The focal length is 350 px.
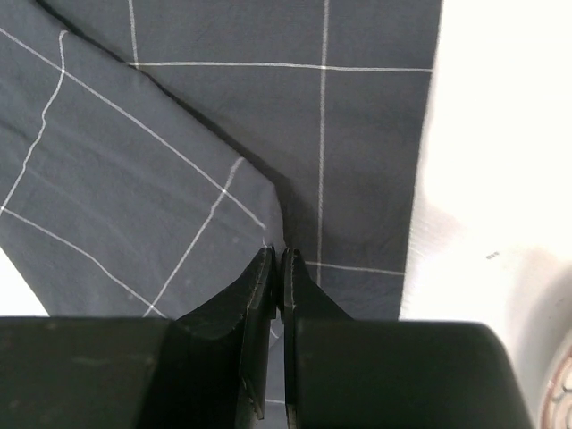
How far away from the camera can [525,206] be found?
0.170 meters

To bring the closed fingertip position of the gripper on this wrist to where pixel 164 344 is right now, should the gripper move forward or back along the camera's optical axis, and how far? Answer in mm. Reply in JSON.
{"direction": "back", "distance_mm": 116}

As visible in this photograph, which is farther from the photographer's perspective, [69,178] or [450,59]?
[69,178]

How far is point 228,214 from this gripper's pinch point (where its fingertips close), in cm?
4.2

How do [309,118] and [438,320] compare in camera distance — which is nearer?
[309,118]

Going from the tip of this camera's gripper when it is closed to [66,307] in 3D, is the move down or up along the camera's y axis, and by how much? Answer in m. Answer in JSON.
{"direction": "down", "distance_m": 0.039}

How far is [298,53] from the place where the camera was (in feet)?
0.511

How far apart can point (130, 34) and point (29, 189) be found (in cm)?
10.3

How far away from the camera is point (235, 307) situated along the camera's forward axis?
8.5cm

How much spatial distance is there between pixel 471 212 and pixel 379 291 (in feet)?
0.199

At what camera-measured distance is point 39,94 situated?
0.573 feet

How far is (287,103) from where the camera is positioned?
0.162 meters

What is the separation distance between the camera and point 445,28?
0.150 m

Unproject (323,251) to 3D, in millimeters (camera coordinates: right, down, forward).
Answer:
(15, 20, 179)

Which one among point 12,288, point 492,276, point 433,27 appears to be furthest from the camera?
point 12,288

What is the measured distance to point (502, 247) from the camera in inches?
6.97

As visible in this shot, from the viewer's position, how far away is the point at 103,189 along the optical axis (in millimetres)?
185

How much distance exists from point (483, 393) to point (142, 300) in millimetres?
201

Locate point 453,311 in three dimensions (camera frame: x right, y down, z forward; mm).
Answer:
(87, 55, 191)

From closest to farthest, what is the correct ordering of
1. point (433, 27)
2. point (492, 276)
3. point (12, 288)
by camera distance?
point (433, 27) < point (492, 276) < point (12, 288)

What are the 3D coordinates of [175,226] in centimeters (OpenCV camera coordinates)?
(-6.3, 0.8, 18.5)

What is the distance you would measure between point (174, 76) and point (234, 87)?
30mm

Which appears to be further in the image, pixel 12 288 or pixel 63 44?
pixel 12 288

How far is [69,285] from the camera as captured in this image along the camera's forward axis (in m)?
0.204

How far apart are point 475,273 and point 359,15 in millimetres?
139

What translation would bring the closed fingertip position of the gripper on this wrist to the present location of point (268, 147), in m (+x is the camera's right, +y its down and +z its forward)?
(-0.006, -0.050, 0.020)

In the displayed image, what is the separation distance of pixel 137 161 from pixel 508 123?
0.180 meters
